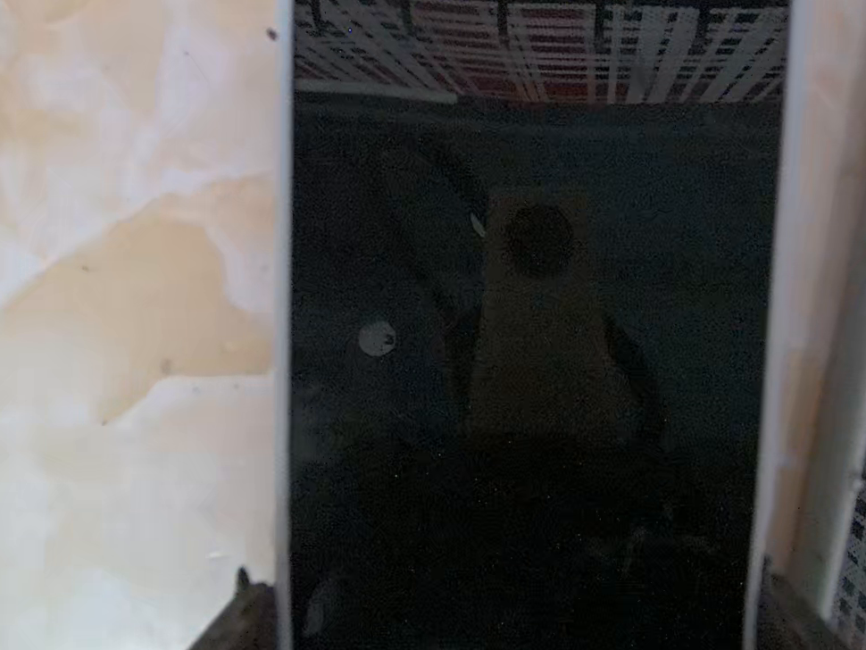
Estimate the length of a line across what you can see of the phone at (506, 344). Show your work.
True size ≈ 7.2 cm
Edges: (284, 341), (776, 349)
Apparent size = sqrt((776 - 284)^2 + (349 - 341)^2) = 492 px
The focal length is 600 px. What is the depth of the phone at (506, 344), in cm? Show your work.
Distance from the camera = focal length * true size / apparent size = 600 * 7.2 / 492 = 8.8 cm
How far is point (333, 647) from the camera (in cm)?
9.0
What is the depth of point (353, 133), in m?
0.09
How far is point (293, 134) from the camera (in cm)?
8.5
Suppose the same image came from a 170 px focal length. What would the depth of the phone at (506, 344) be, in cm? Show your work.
Distance from the camera = focal length * true size / apparent size = 170 * 7.2 / 492 = 2.5 cm
